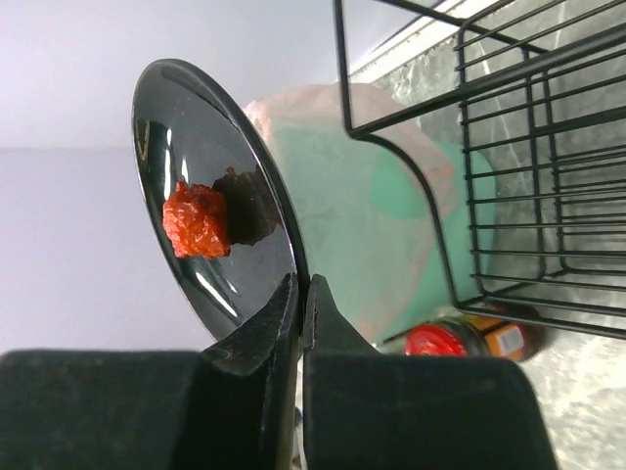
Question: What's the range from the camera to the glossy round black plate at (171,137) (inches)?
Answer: 7.6

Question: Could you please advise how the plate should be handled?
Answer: Please grip it firmly by the rim and keep it level so that nothing slides off.

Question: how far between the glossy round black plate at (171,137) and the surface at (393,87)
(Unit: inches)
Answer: 14.8

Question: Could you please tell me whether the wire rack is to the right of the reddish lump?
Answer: Yes, the wire rack is to the right of the reddish lump.

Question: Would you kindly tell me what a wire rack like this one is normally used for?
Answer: It is normally used for holding or organising household items.

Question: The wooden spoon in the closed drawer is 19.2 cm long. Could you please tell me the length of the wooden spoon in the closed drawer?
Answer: 19.2 cm

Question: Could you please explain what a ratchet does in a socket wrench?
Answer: It lets the handle swing back freely while turning the fastener in only one direction.

